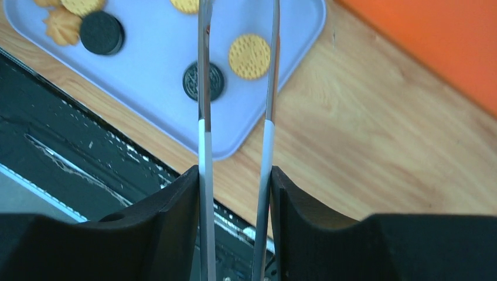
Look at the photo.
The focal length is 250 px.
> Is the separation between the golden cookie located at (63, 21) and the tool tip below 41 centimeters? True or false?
true
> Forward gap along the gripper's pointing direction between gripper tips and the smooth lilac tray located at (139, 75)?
I'd say 16.3 centimeters.
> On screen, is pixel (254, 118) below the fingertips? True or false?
False.
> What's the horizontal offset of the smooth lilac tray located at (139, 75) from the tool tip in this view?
Maybe 11.9 centimeters left.
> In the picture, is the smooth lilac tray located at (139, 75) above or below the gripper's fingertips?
In the picture, the smooth lilac tray located at (139, 75) is above the gripper's fingertips.
